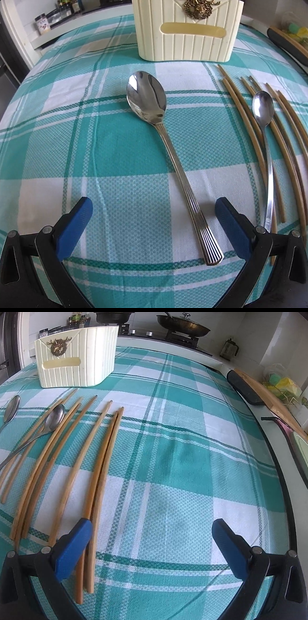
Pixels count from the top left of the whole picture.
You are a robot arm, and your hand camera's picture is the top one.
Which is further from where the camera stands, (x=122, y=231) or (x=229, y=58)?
(x=229, y=58)

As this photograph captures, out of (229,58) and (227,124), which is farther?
(229,58)

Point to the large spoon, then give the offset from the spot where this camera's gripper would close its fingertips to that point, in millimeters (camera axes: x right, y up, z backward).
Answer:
(170, 151), offset (16, 39, 1)

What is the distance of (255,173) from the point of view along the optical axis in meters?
0.116

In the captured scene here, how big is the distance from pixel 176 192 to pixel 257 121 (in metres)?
0.127

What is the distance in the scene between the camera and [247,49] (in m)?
0.233

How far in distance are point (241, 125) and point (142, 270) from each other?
171mm

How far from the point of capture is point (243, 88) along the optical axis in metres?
0.168

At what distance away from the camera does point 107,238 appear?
0.329 ft

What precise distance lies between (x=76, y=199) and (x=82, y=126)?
80mm

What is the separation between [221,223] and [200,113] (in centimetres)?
11.1

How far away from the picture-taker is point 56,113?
16.2cm

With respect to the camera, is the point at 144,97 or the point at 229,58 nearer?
the point at 144,97

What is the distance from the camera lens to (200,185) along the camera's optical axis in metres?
0.116

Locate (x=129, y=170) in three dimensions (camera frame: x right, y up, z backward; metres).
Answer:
(-0.021, -0.014, -0.125)

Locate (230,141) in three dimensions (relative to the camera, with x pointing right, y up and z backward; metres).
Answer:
(0.075, 0.013, -0.132)

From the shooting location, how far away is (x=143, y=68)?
0.187 m

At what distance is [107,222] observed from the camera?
0.349ft
